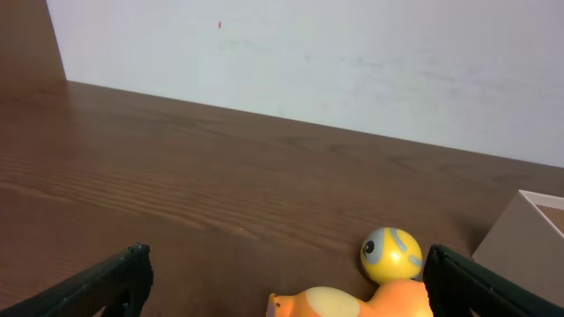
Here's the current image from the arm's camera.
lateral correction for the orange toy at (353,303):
Right
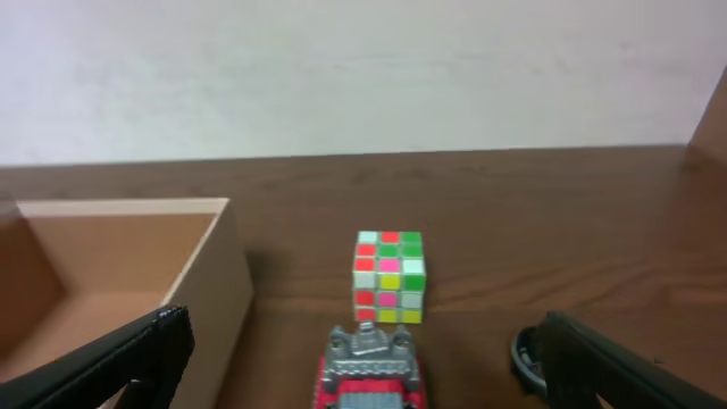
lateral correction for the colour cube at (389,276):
Right
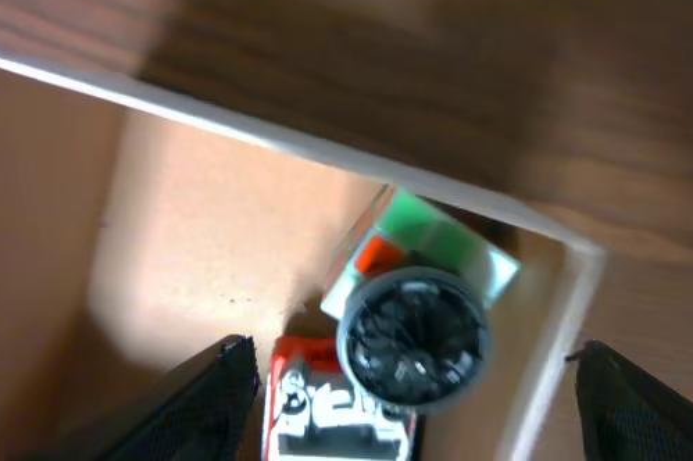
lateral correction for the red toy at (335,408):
Left
